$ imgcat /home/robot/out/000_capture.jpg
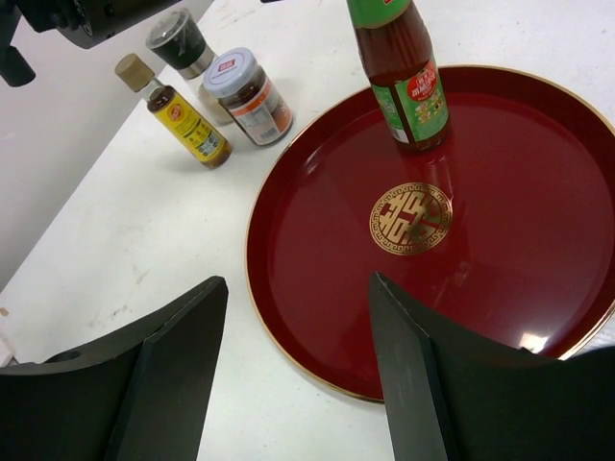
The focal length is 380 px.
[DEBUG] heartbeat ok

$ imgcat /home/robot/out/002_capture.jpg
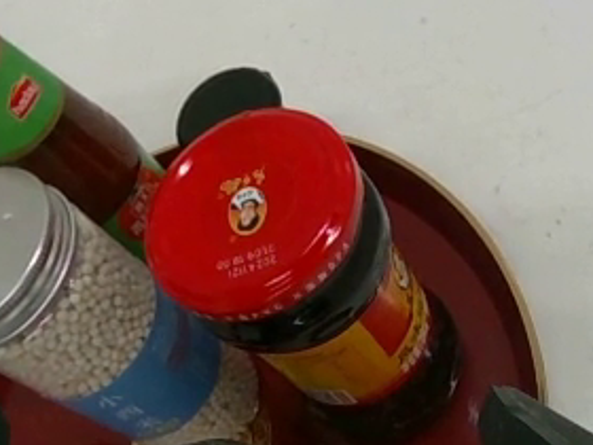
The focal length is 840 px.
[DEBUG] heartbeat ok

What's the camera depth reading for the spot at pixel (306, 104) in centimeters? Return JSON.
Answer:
{"answer_cm": 43.6}
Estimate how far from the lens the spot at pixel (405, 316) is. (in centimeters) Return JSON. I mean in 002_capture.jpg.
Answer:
{"answer_cm": 27.2}
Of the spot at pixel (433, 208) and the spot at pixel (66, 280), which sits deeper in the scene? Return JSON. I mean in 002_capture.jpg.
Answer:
{"answer": "spot at pixel (433, 208)"}
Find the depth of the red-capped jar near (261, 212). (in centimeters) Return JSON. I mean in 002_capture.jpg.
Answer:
{"answer_cm": 23.0}
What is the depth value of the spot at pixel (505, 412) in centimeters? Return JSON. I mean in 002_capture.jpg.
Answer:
{"answer_cm": 13.3}
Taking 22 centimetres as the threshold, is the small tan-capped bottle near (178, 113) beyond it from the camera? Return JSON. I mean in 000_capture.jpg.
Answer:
{"answer": true}
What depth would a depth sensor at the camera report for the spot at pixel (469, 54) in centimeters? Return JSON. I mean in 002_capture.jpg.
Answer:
{"answer_cm": 41.0}
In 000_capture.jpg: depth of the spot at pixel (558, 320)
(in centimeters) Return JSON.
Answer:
{"answer_cm": 24.0}
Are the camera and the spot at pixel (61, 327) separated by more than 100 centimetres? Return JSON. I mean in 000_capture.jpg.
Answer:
{"answer": false}
